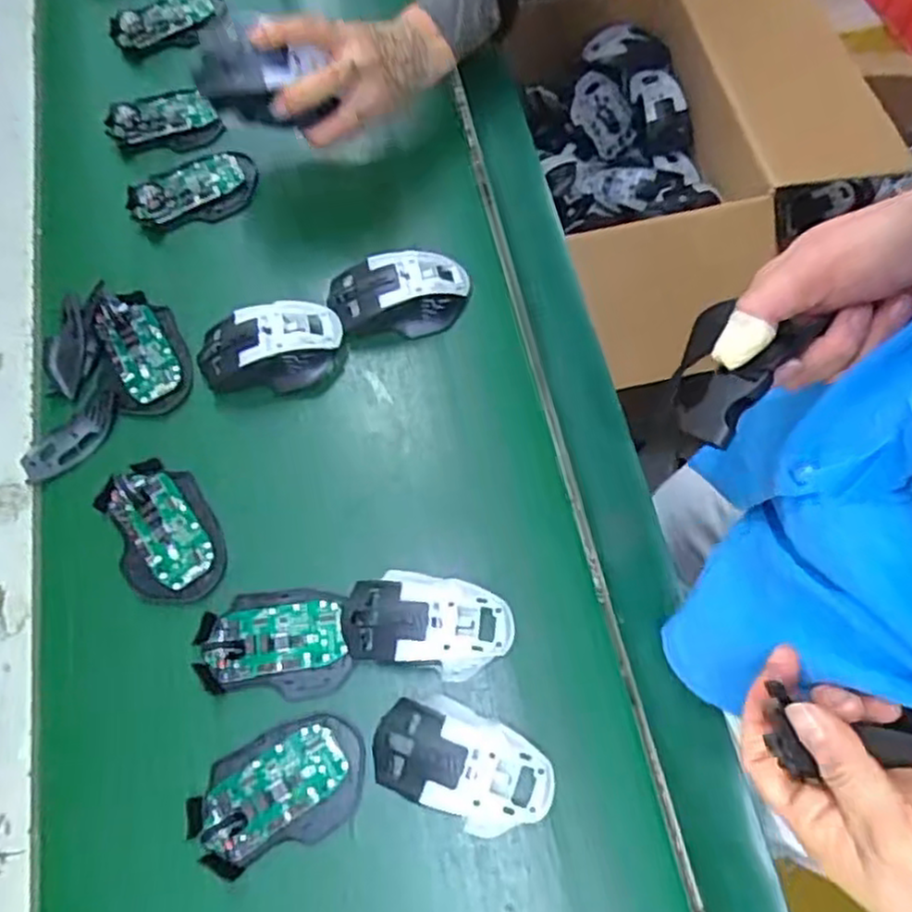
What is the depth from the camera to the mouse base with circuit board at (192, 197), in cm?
64.9
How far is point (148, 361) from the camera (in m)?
0.578
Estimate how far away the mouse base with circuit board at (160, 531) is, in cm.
53.4
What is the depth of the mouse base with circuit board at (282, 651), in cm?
49.7
